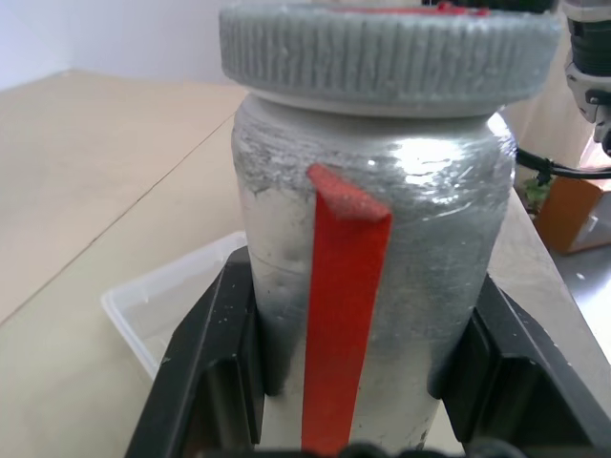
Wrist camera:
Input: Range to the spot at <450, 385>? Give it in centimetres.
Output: 7.3
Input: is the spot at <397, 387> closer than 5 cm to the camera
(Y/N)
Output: N
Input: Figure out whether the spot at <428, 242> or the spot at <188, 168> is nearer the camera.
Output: spot at <428, 242>
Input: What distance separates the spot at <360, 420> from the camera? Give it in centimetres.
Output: 7.0
